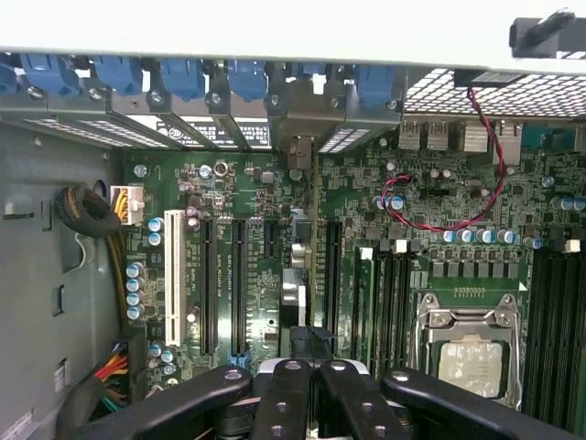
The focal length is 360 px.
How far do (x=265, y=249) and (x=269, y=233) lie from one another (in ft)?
0.04

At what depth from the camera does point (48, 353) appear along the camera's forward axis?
6.73 inches

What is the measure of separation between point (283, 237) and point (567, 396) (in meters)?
0.23

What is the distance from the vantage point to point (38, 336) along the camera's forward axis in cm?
16.4

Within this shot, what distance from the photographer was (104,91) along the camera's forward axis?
123mm

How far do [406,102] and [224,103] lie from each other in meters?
0.10

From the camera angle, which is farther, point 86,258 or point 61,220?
point 86,258

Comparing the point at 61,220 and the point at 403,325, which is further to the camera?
the point at 403,325

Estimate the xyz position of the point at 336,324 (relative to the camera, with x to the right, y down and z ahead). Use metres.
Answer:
(0.030, 0.067, 0.241)

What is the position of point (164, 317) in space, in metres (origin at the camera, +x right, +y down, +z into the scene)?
(-0.085, 0.062, 0.238)

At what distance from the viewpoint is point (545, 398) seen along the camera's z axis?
0.25 m

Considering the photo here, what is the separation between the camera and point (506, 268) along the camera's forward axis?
0.24 metres

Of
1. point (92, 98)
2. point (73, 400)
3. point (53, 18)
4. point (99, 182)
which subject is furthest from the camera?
point (99, 182)

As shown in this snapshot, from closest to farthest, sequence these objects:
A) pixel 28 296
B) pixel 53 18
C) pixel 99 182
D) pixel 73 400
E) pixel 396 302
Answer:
pixel 53 18 → pixel 28 296 → pixel 73 400 → pixel 99 182 → pixel 396 302

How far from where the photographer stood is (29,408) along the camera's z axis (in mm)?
159

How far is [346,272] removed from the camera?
0.789ft

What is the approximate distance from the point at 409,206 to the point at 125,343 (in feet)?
0.65

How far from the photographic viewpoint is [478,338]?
9.58 inches

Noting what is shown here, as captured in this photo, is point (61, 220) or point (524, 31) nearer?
point (524, 31)

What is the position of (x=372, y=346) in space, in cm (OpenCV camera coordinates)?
(5.4, 8.3, 24.4)

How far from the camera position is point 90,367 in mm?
207

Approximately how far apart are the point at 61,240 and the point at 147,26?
0.457 ft

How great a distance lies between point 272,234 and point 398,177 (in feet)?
0.28
